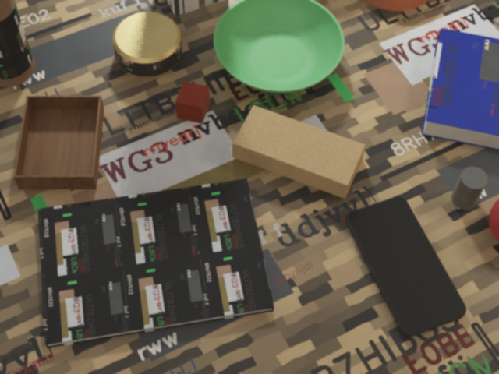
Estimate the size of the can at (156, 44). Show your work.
Real size ≈ 8.4 cm
Endpoints: (113, 44), (181, 44)
Size in pixels = 181 - 113 = 68 px
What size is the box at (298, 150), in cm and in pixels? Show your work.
Real size ≈ 14.3 cm
Endpoints: (240, 129), (356, 172)
Size in pixels = √((356 - 240)² + (172 - 129)²) = 124 px
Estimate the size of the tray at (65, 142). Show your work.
Real size ≈ 9.4 cm
Endpoints: (19, 142), (100, 142)
Size in pixels = 100 - 19 = 81 px
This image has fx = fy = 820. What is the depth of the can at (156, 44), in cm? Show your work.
Depth = focal length · real size / size in pixels = 820 · 8.4 / 68 = 101.3 cm
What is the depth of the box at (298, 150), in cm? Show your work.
Depth = focal length · real size / size in pixels = 820 · 14.3 / 124 = 94.6 cm
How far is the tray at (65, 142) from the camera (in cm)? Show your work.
Depth = focal length · real size / size in pixels = 820 · 9.4 / 81 = 95.2 cm
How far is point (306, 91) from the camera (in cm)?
102.2
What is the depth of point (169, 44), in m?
1.01
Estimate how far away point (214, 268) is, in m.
0.88
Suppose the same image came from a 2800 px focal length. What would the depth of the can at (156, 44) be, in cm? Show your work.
Depth = focal length · real size / size in pixels = 2800 · 8.4 / 68 = 345.9 cm
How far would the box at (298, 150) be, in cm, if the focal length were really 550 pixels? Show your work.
Depth = focal length · real size / size in pixels = 550 · 14.3 / 124 = 63.4 cm
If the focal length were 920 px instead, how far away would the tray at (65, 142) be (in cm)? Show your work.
Depth = focal length · real size / size in pixels = 920 · 9.4 / 81 = 106.8 cm
